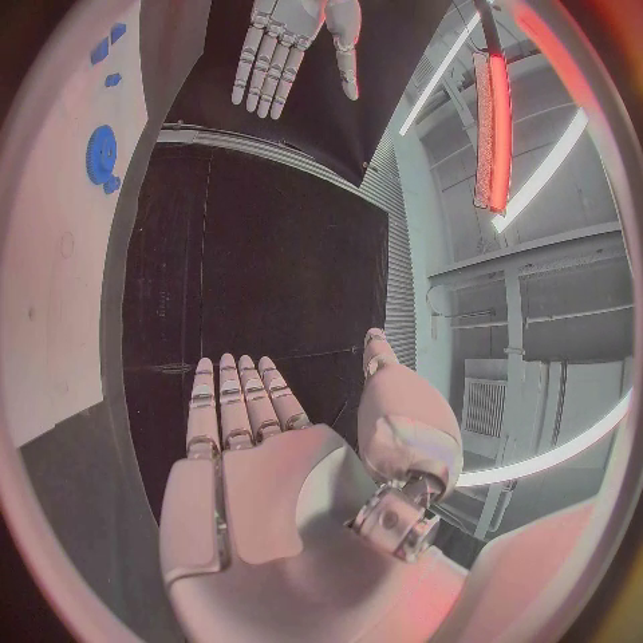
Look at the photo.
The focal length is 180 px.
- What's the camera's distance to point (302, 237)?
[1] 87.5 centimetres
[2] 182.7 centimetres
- [1] 87.5 centimetres
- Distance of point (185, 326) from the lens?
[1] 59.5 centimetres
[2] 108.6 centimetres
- [1] 59.5 centimetres
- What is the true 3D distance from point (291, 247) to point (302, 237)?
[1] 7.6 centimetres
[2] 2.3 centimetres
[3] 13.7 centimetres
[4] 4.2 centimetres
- [1] 7.6 centimetres
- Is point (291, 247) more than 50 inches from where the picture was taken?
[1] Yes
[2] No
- [2] No
